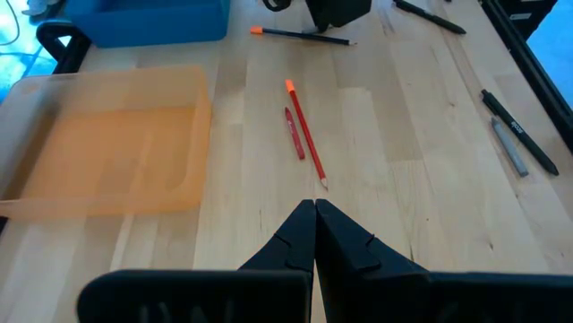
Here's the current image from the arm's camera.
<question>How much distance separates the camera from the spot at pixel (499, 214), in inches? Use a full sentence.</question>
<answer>The depth of the spot at pixel (499, 214) is 13.0 inches.</answer>
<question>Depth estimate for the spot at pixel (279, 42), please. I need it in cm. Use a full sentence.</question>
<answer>The range from the camera to the spot at pixel (279, 42) is 49.7 centimetres.</answer>
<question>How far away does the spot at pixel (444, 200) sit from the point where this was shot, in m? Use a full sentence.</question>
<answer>The spot at pixel (444, 200) is at a depth of 0.342 metres.</answer>
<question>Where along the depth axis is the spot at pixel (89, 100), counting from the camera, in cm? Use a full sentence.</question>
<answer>The z-distance from the camera to the spot at pixel (89, 100) is 42.4 centimetres.</answer>
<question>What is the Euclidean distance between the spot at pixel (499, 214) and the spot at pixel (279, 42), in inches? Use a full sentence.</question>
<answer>The Euclidean distance from the spot at pixel (499, 214) to the spot at pixel (279, 42) measures 16.0 inches.</answer>
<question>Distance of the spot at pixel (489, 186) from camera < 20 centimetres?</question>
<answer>no</answer>
